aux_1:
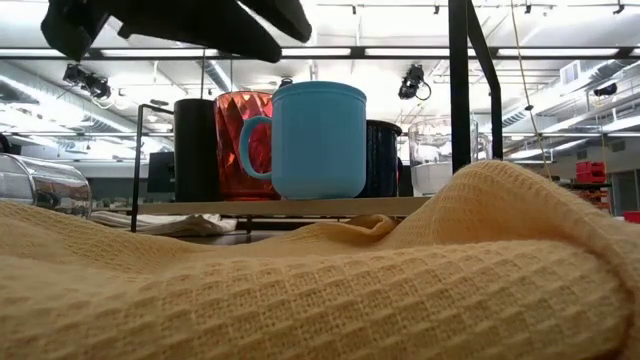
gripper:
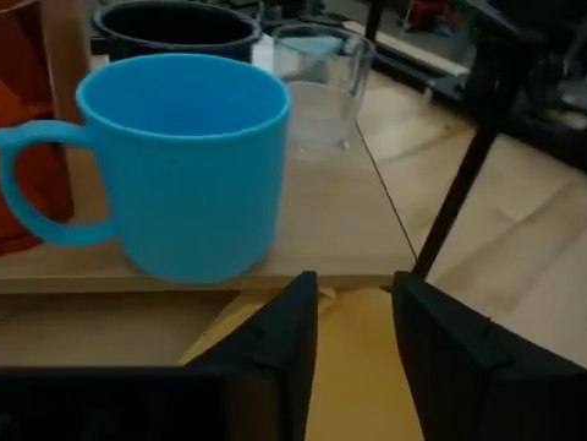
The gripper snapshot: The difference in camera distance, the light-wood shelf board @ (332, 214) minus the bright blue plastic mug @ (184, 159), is 113 millimetres.
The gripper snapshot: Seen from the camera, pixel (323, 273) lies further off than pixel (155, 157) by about 73 millimetres.
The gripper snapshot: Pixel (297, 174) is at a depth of 299 millimetres.
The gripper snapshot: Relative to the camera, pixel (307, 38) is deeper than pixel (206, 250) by 116 millimetres.
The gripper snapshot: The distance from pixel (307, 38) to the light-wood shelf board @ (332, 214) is 143 millimetres.
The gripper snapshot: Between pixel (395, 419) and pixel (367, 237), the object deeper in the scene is pixel (367, 237).
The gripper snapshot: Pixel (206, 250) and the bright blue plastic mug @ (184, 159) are 52 millimetres apart.
